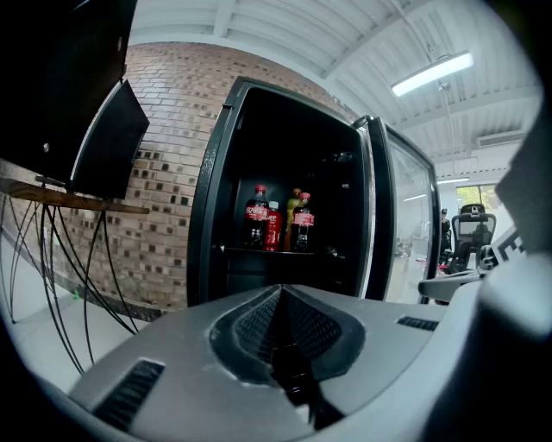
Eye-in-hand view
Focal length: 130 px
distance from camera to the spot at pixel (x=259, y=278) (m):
0.520
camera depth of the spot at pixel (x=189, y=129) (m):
0.630
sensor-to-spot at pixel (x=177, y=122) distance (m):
0.586
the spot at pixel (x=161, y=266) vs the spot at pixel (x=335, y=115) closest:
spot at pixel (x=335, y=115)
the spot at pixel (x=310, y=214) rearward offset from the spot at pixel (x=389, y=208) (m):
0.117
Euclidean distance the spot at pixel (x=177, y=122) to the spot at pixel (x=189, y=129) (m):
0.108
